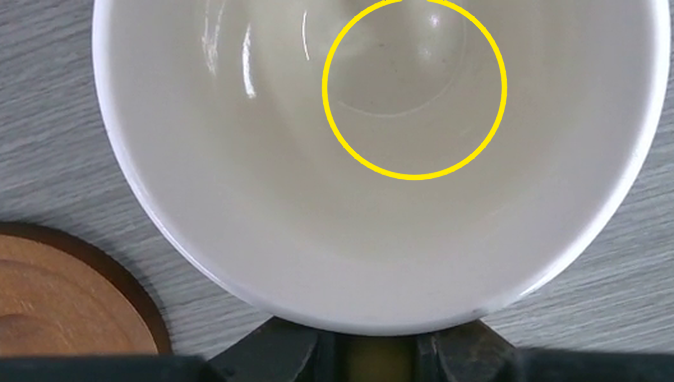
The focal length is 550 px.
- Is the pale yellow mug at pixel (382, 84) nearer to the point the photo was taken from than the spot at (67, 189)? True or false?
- True.
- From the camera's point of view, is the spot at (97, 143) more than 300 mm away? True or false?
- False.
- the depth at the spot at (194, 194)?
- 91 mm.
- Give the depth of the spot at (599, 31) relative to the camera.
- 83 mm.
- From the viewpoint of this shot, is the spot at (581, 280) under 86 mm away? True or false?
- False.
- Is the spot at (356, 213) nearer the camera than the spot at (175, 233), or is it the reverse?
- The spot at (175, 233).
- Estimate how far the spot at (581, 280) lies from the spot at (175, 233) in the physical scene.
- 167 mm.
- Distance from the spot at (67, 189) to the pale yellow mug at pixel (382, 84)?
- 122 mm.
